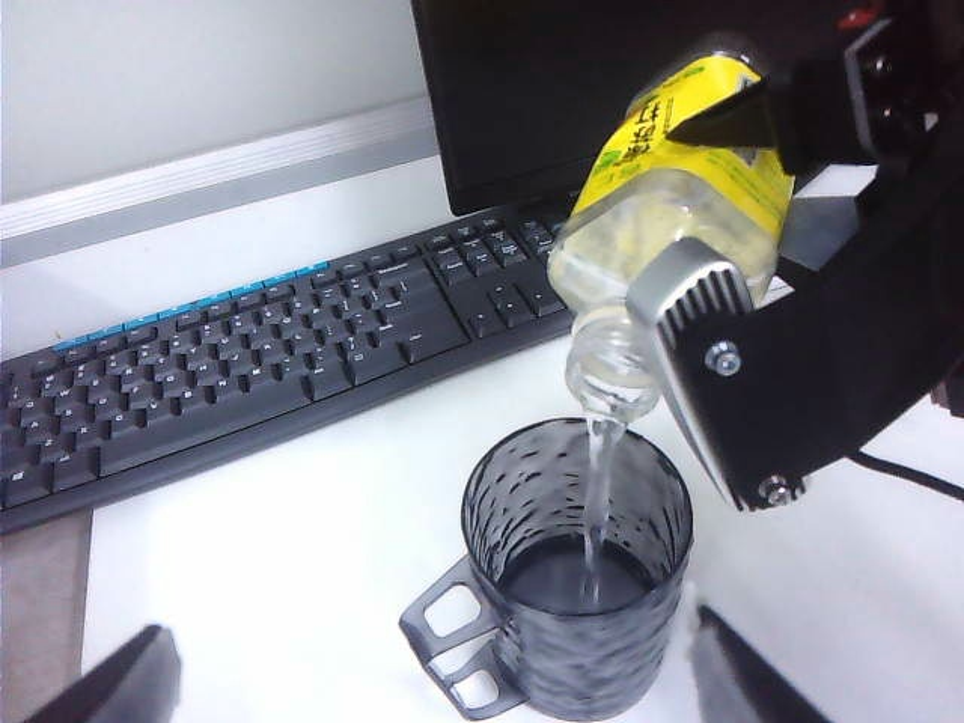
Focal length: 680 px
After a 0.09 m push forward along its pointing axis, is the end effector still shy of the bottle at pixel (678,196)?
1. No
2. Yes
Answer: 2.
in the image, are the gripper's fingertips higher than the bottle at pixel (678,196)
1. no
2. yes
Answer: 1.
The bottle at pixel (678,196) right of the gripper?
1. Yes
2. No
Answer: 1.
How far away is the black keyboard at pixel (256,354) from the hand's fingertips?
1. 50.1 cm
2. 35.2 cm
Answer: 2.
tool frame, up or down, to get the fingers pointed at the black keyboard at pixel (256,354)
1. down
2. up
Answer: 1.
